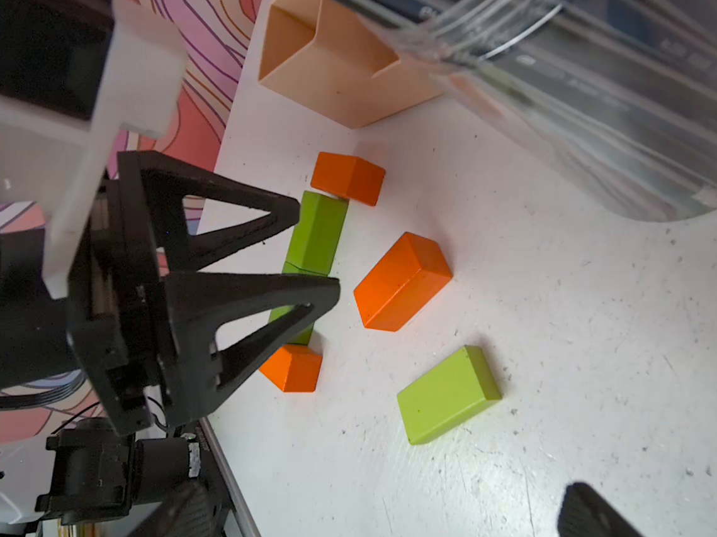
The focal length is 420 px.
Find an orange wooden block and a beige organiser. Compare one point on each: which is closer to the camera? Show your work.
Orange wooden block: at (292, 366), depth ≈ 33.6 cm
Beige organiser: at (326, 63), depth ≈ 27.8 cm
Compare the depths: 27.8 < 33.6
Closer to the camera: beige organiser
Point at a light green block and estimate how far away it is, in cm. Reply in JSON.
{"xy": [456, 390], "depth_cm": 23.1}
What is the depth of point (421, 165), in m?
0.307
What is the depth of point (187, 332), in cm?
15.4
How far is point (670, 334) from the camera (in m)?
0.174
